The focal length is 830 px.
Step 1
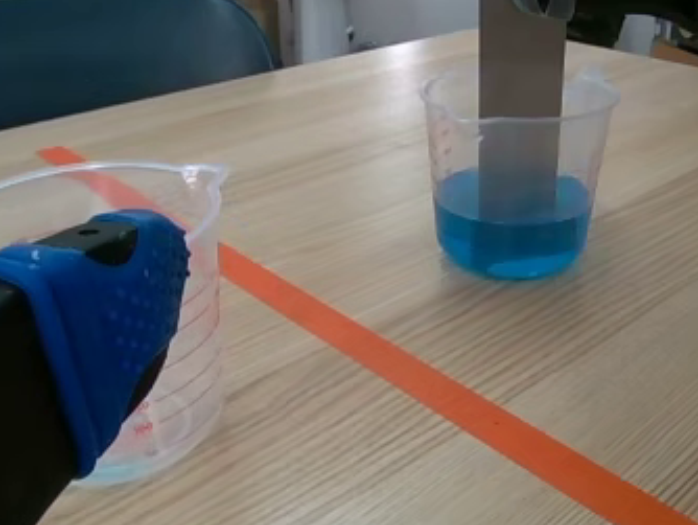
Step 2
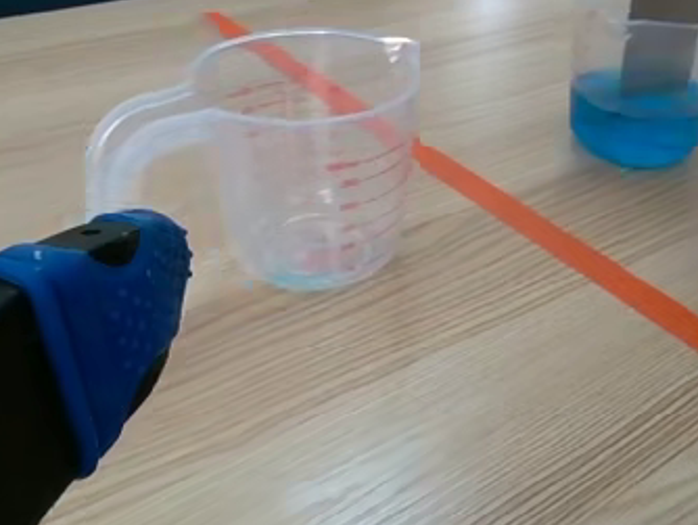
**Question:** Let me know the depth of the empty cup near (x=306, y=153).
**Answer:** around 29.4 cm

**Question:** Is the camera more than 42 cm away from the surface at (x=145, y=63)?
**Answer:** yes

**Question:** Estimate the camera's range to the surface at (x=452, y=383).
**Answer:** around 30.5 cm

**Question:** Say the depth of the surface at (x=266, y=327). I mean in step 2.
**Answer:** around 33.4 cm

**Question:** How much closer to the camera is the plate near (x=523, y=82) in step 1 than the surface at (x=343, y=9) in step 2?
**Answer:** 30.2 cm

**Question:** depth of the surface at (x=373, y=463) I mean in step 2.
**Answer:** around 27.5 cm

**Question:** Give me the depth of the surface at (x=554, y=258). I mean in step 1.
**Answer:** around 39.1 cm

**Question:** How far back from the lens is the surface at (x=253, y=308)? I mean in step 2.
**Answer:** around 34.3 cm

